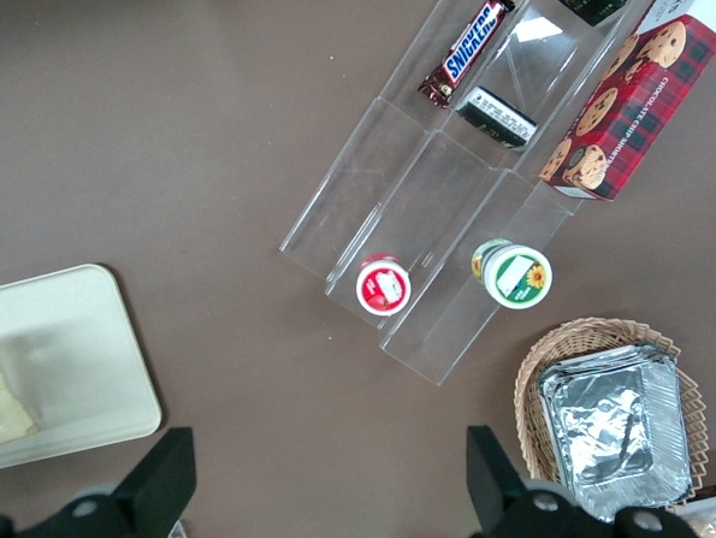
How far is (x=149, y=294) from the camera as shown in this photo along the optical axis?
63.9cm

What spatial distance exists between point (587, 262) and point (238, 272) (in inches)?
17.85

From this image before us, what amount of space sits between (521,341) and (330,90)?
0.41 meters

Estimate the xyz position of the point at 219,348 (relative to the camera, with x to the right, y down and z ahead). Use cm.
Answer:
(-18.8, 10.8, 65.1)

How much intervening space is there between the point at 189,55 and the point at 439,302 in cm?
43.0

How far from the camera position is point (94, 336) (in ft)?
2.13

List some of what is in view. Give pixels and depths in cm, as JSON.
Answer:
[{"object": "tray", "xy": [67, 342], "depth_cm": 65.2}]

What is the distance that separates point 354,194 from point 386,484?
407mm

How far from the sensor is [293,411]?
0.66m

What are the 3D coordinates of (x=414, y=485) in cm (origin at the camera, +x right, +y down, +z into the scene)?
(8.0, 30.5, 67.5)

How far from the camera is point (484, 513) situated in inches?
4.82

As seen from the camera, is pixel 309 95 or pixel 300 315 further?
pixel 300 315

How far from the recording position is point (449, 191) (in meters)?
0.61

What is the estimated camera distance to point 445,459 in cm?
66.9

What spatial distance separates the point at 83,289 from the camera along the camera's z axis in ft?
2.09

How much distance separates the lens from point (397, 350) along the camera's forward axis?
2.020 ft

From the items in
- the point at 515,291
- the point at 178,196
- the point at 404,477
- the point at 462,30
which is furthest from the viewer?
the point at 404,477

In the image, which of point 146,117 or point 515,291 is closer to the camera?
point 515,291
